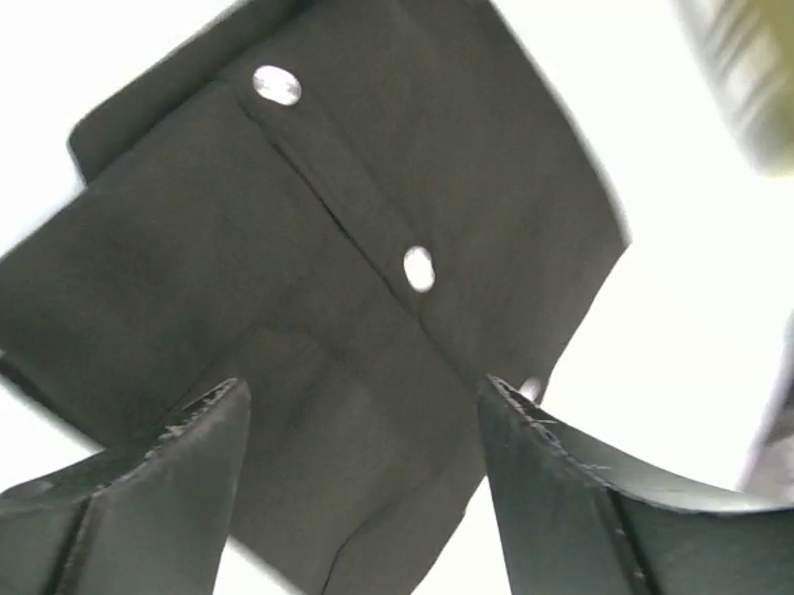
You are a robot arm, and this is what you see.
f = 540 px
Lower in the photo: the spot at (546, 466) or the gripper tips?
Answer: The spot at (546, 466).
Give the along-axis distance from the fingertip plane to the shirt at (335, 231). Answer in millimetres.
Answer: 85 mm.
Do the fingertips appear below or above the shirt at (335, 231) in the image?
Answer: Below.
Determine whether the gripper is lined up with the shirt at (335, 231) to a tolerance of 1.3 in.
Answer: Yes.
